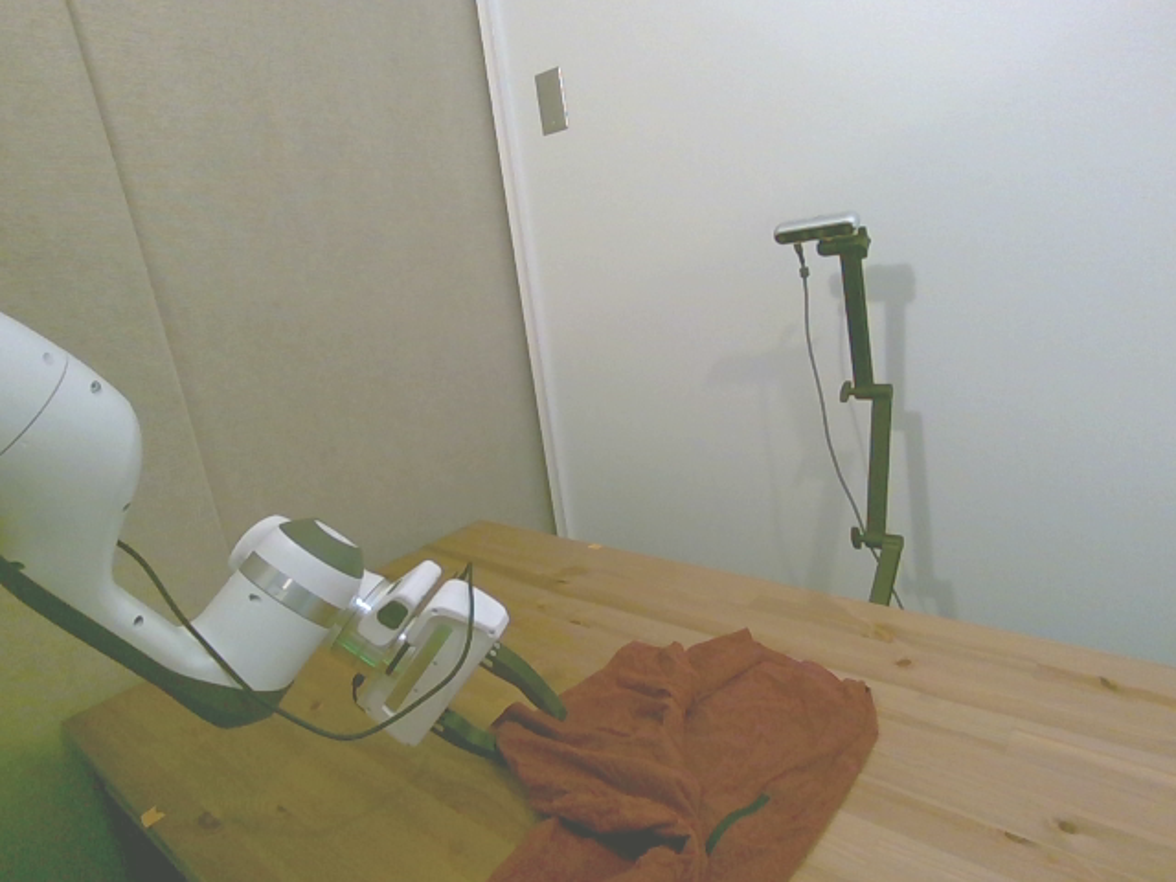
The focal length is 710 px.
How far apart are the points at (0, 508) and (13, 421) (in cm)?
5.9
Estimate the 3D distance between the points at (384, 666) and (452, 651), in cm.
7.2
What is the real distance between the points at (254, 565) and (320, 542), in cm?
5.5
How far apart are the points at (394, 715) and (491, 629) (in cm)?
16.7
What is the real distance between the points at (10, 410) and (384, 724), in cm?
47.1
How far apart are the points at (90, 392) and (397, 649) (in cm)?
35.8
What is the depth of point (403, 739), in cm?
74.1
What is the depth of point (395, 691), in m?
0.723
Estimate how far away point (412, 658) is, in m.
0.702
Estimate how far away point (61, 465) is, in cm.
43.3
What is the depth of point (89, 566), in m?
0.472
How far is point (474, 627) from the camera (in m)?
0.666
